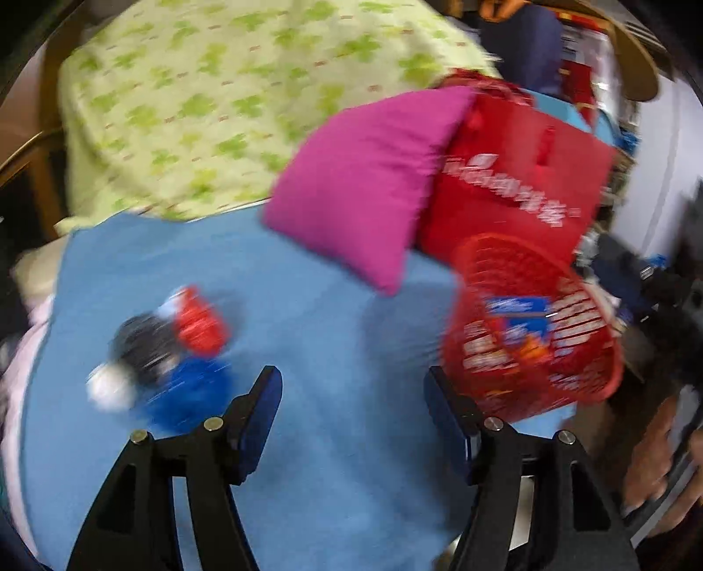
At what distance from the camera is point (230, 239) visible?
0.52 meters

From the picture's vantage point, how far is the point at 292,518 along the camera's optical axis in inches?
7.17

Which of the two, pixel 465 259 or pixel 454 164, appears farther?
pixel 454 164

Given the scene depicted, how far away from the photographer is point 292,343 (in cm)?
33.1

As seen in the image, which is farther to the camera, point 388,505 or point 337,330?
point 337,330

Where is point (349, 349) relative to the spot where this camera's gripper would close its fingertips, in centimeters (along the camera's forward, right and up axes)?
(20.4, -0.2, -2.6)

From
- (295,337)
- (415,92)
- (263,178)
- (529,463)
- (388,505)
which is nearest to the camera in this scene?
(529,463)

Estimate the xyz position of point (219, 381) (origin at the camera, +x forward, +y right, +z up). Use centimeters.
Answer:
(23.4, -12.8, -7.9)

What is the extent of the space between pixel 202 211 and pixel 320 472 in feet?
2.46

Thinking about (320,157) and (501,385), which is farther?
(320,157)

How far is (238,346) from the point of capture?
0.32m

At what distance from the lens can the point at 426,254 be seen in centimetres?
52.5

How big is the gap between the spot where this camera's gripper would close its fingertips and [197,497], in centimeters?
9.5

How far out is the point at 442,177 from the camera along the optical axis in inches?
16.67

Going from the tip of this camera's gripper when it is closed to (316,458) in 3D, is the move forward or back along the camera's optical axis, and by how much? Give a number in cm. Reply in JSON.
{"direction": "forward", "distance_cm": 9.9}

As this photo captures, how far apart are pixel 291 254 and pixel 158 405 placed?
13.56 inches

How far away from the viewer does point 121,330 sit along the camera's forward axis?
0.25 meters

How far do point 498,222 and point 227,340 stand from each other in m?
0.44

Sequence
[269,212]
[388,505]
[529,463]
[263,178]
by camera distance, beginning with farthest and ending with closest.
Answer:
[263,178], [269,212], [388,505], [529,463]

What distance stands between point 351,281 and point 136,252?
1.598 feet

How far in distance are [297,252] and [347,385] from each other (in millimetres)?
284

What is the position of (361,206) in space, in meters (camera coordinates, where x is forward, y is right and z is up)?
(0.388, 0.016, 0.141)

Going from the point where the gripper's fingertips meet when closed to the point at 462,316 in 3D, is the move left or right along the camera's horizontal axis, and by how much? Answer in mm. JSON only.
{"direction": "right", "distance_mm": 100}

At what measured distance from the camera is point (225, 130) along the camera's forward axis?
721 millimetres

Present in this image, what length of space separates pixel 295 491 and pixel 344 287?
30.1cm

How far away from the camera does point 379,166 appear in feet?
1.22

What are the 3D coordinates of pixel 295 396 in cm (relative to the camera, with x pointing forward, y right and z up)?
(27.8, -6.0, -10.5)
